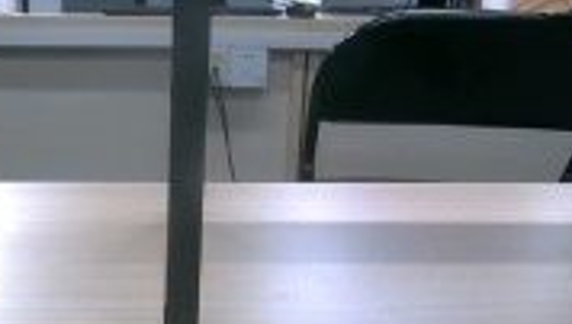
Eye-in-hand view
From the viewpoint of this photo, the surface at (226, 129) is 151.5 cm away.
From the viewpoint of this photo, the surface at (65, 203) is 53.5 cm away.
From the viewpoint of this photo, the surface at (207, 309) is 35.5 cm away.
